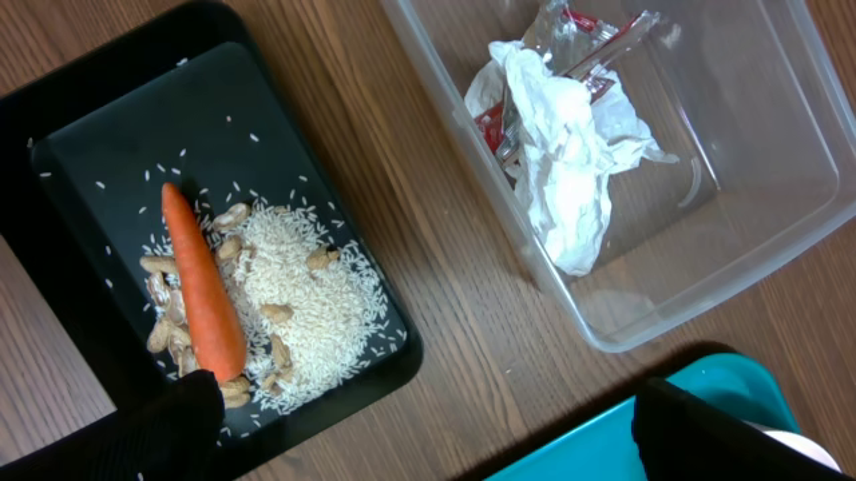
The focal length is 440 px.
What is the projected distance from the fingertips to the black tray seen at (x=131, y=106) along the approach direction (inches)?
9.1 in

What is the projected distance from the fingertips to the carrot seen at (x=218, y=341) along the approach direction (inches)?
6.0 in

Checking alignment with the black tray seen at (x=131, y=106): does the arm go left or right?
left

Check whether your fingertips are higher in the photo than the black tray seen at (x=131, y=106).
no

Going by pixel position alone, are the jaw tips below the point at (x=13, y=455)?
no

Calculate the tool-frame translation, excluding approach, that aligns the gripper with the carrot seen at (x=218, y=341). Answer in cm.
left: 13.7 cm, down: 11.0 cm

